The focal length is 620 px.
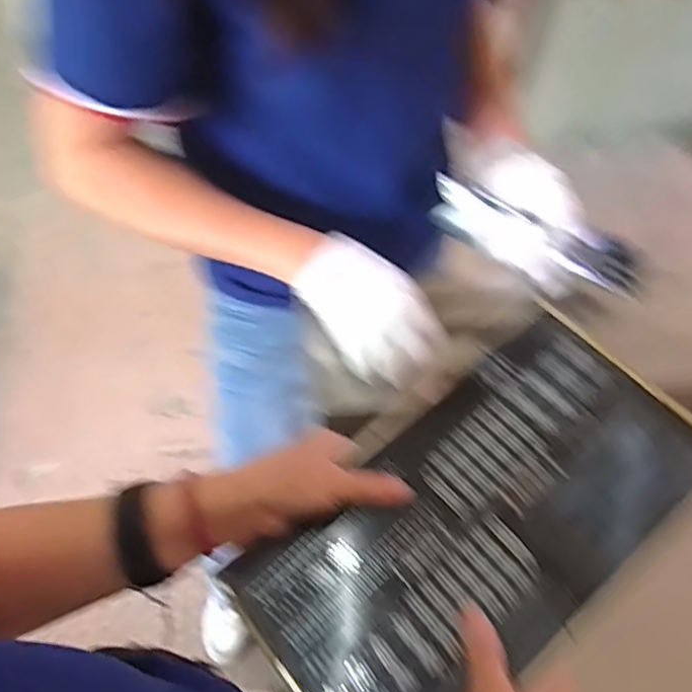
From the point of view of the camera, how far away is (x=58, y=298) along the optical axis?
1.754 metres

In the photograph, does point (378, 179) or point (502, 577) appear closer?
point (502, 577)

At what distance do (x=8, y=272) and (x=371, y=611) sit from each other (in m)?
1.673

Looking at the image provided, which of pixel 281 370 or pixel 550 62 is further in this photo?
pixel 550 62

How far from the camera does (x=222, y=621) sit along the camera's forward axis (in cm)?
129.6

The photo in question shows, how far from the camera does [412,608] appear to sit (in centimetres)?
41.1

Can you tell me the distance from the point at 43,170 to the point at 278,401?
41.3cm

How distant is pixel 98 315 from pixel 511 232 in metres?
1.434

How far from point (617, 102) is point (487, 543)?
214.3 cm

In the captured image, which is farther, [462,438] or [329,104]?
[329,104]

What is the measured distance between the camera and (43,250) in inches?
69.19

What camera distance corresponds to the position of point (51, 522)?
399mm

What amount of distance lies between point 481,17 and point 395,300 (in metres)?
1.773

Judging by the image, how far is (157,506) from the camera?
16.18 inches

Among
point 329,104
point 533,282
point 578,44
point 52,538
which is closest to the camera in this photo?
point 52,538

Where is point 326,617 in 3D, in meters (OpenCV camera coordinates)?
(-0.013, 0.185, 0.416)

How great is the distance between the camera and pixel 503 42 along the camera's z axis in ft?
6.733

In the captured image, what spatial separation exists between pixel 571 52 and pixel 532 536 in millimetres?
2092

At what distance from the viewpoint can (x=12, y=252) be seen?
1.750 metres

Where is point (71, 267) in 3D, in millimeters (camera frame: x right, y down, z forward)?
(-769, -216, 1762)

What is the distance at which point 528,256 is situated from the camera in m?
0.610

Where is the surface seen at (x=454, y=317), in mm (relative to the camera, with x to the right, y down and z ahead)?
(100, -25, 575)

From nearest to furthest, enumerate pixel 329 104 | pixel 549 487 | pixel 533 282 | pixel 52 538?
pixel 52 538
pixel 549 487
pixel 329 104
pixel 533 282
